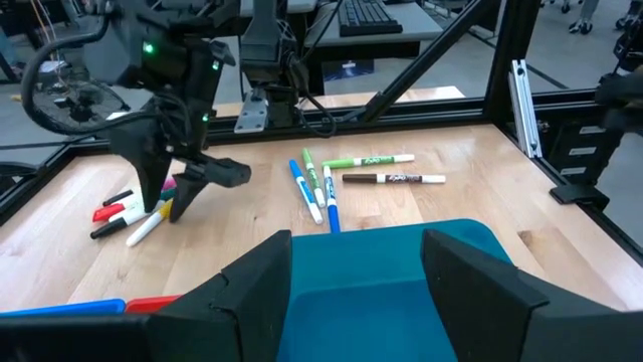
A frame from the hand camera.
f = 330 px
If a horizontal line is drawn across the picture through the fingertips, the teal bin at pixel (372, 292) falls below it.
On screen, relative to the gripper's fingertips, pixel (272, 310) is lower.
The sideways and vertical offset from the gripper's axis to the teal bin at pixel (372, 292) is 3.5 centimetres right and 14.5 centimetres down.
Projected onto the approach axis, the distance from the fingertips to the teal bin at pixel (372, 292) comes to 15.7 centimetres.
